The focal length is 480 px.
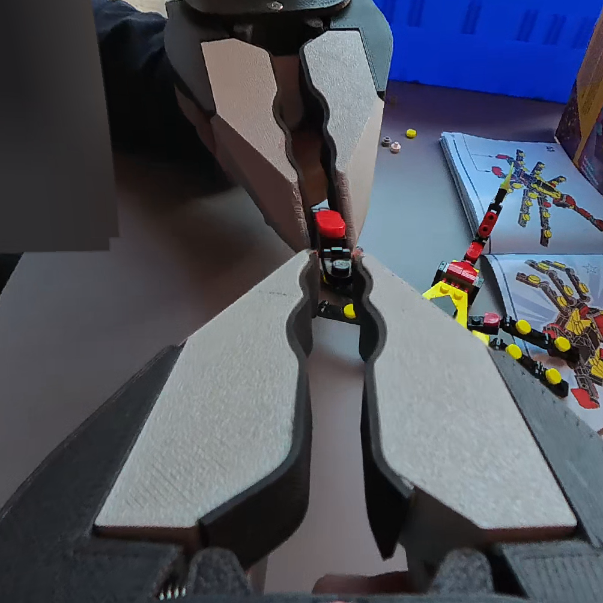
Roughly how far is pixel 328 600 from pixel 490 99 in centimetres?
47.7

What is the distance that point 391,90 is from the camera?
0.442 m

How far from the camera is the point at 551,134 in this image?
0.401m

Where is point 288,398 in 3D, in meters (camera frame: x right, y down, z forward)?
(-0.002, 0.017, 0.084)

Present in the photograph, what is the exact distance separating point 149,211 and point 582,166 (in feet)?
1.046

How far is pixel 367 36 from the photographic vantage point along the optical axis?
19.6 cm

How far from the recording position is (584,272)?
0.280 m

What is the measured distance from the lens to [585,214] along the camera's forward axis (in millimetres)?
313

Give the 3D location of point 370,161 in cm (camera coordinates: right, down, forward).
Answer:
(2.6, -5.0, 17.0)

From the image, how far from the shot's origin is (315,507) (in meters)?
0.205

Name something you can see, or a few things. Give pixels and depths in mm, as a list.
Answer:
- spider drawing (587, 326): 263 mm

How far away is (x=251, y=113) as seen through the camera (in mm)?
175

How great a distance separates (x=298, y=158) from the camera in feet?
0.789

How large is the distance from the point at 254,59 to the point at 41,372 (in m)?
0.178
